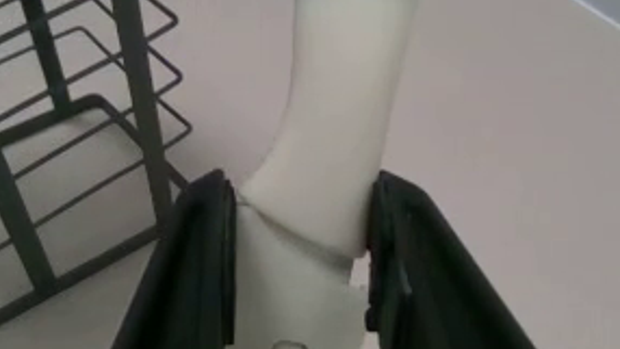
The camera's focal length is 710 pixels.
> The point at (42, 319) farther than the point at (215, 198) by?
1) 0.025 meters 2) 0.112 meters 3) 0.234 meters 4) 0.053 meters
3
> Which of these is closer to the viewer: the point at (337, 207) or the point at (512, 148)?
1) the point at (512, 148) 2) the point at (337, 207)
2
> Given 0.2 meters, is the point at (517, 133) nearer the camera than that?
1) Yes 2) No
2
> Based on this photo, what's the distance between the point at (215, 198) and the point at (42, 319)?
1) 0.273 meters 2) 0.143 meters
1
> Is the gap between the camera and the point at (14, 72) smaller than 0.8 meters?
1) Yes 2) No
1
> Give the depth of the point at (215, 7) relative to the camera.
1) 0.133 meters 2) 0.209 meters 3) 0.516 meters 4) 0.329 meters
3
